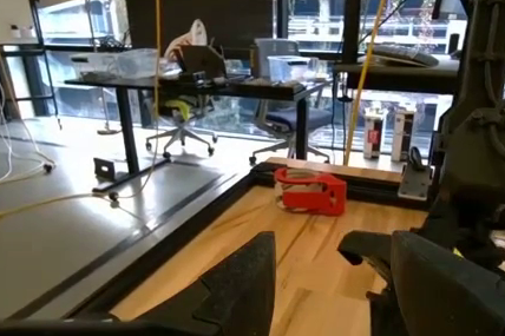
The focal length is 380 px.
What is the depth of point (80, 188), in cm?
279.9
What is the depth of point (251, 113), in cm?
369.4
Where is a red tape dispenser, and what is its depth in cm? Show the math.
Position in the image: (312, 191)
Edge pixels: (276, 187), (345, 196)
Size in pixels = √((345 - 276)² + (196 - 187)²) = 70 px
Actual size ≈ 11.9 cm
Distance = focal length × actual size / size in pixels = 380 × 11.9 / 70 = 64.6 cm
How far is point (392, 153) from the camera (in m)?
3.31
